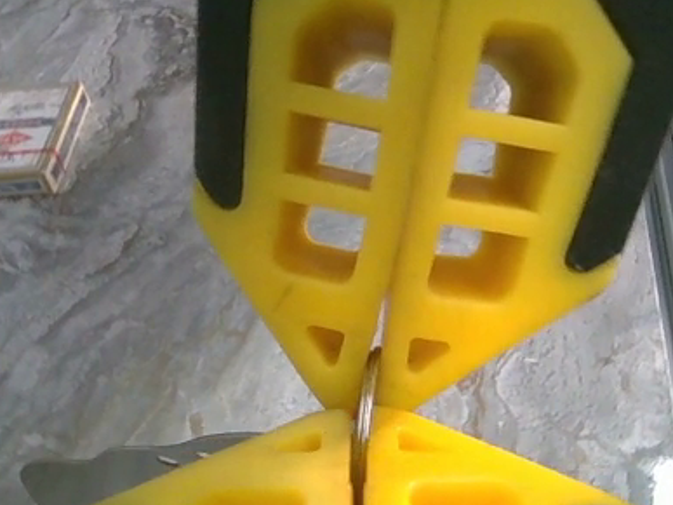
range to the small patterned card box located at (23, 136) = 40.5 centimetres
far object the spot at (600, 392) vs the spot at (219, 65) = The spot at (600, 392)
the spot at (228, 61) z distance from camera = 7.3 centimetres
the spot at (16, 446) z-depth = 30.0 centimetres
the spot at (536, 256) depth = 8.0 centimetres
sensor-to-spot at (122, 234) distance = 37.4 centimetres
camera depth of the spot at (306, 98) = 7.4 centimetres
